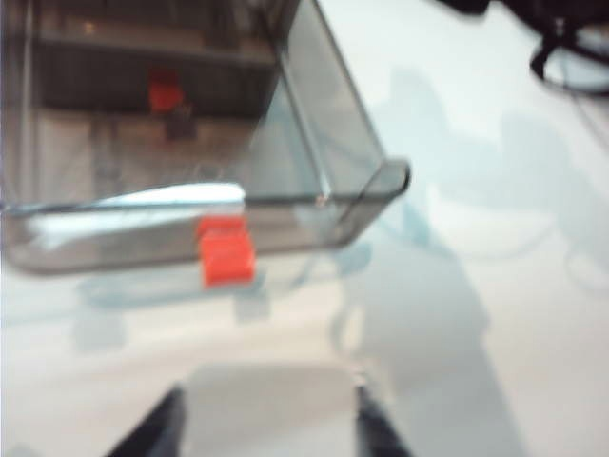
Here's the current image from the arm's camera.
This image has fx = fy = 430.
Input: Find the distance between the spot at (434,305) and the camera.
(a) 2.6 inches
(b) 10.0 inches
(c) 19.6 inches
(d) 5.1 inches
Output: b
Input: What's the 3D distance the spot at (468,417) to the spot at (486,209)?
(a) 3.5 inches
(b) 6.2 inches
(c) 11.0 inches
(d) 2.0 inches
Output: b
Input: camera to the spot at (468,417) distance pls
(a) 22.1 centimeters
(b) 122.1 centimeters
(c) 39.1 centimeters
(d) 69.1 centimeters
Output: a
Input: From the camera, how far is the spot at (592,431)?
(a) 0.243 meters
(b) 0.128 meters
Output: a
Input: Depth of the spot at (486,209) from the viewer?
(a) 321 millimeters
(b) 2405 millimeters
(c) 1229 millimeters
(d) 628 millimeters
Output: a
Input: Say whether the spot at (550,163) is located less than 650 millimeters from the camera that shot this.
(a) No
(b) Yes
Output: b
